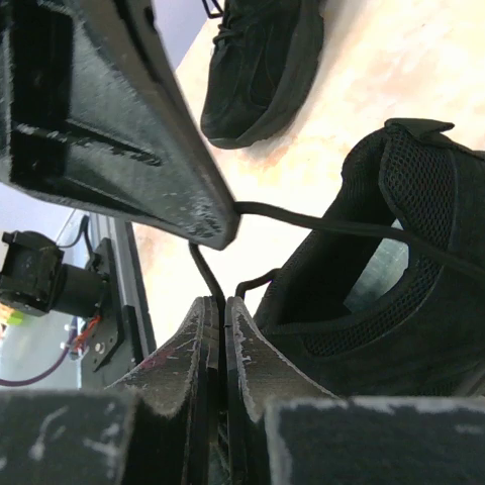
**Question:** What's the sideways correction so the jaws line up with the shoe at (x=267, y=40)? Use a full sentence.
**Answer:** The arm's lateral step to align the jaws with the shoe at (x=267, y=40) is 1.3 in right.

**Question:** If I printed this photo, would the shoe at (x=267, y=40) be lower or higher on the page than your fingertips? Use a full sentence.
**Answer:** In the photo, the shoe at (x=267, y=40) appears higher than the fingertips.

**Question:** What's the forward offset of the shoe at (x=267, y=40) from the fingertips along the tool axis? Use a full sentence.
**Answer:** The fingertips would draw even with the shoe at (x=267, y=40) after a forward move of 11.4 in.

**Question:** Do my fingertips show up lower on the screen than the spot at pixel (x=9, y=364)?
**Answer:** No.

